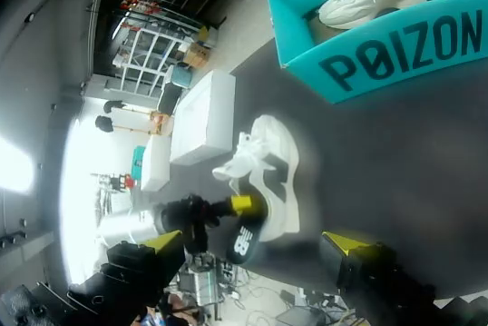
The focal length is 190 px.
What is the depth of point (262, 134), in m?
0.422
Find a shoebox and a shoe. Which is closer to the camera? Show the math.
Shoebox: at (329, 58), depth ≈ 23.0 cm
Shoe: at (267, 153), depth ≈ 40.1 cm
Compare the depths: 23.0 < 40.1
Closer: shoebox
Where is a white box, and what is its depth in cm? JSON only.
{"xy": [204, 113], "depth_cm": 59.1}
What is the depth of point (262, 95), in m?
0.535
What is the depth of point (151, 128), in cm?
432.6
